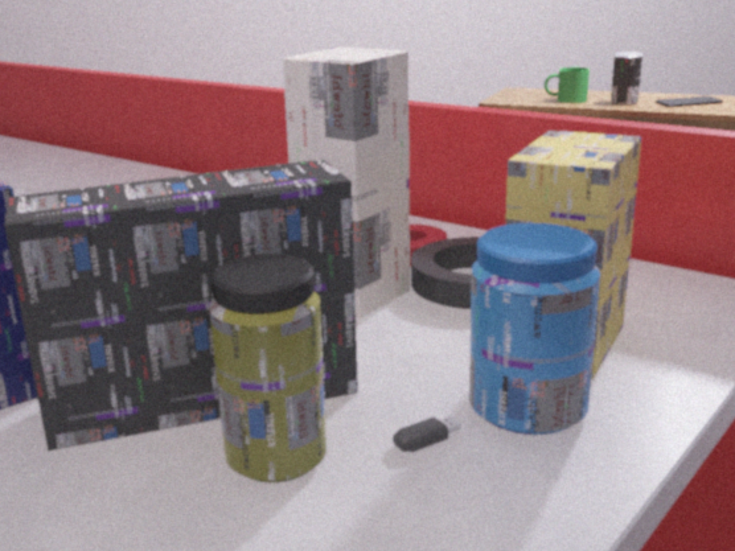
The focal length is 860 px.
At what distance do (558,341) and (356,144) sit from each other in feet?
0.769

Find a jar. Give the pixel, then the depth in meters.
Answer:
(269, 366), 0.470 meters

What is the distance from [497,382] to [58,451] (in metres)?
0.282

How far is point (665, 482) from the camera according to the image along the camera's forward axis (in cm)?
50.5

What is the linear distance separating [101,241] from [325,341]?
0.164m

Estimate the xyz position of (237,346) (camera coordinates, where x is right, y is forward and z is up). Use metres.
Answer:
(-0.071, 0.468, -0.039)

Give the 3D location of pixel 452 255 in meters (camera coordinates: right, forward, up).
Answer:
(0.079, 0.808, 0.018)

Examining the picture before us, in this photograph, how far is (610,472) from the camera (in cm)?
51.2

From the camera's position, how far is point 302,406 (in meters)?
0.487

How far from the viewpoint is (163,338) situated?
538mm

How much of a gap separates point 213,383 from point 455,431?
159 millimetres

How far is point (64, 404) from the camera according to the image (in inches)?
20.88

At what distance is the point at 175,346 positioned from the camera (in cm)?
54.2

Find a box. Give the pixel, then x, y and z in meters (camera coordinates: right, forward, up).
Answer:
(154,292), at (-0.132, 0.525, -0.011)

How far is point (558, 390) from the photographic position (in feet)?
1.747

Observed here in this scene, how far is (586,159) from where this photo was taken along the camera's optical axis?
1.905 ft
